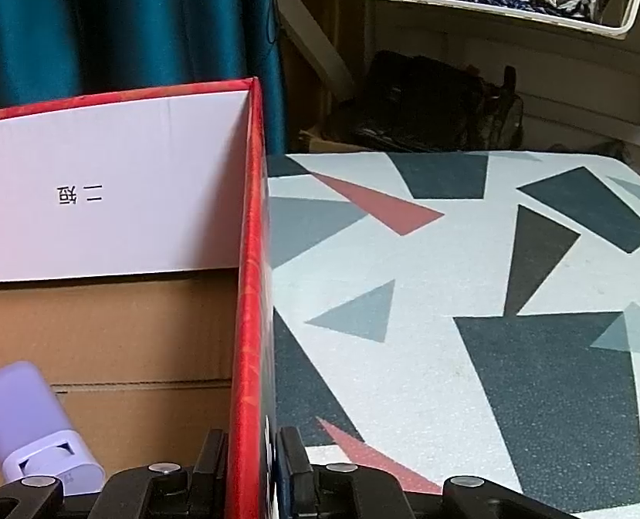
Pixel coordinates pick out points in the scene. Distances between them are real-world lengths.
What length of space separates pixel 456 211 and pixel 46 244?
304 mm

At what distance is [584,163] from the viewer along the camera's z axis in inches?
21.67

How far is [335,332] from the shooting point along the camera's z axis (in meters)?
0.33

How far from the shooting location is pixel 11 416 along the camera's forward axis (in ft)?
0.75

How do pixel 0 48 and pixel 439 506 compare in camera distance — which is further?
pixel 0 48

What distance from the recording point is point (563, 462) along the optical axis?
0.24 metres

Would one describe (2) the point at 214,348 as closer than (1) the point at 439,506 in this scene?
No

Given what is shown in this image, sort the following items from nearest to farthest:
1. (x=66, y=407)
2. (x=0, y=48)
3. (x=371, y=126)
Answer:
(x=66, y=407) → (x=0, y=48) → (x=371, y=126)

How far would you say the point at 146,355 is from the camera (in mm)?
298

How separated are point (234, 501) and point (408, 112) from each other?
902 millimetres

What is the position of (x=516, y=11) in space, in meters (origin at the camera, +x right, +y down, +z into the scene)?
(0.200, -0.248, 0.518)

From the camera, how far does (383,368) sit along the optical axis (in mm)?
302

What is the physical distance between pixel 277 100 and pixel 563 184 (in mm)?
385

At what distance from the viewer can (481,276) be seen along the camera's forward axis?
37.5cm

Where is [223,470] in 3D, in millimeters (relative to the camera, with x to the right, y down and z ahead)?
(-18, 39, 102)

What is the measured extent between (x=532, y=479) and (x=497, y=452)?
22 millimetres

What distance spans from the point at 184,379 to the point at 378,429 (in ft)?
0.33

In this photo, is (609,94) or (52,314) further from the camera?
(609,94)

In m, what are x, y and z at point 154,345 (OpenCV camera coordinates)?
(-0.090, 0.047, 0.304)

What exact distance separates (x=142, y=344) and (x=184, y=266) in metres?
0.06

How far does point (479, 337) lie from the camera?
32.2 centimetres

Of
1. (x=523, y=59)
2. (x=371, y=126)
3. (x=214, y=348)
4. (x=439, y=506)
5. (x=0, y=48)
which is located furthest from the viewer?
(x=523, y=59)

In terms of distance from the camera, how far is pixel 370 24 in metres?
1.13
